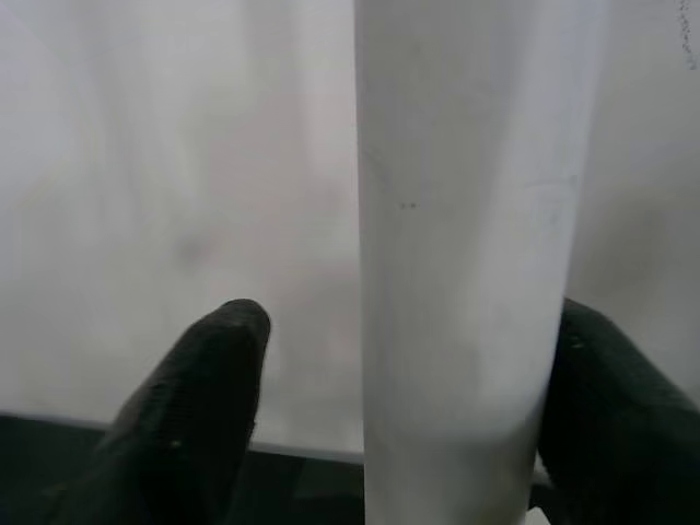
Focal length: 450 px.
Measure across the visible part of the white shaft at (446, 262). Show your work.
True size: about 3.1 cm
Opposite edges: (362, 262), (567, 262)
Size in the image = 567 - 362 = 205 px
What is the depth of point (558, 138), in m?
0.060
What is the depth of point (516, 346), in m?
0.065
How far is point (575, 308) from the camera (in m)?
0.077
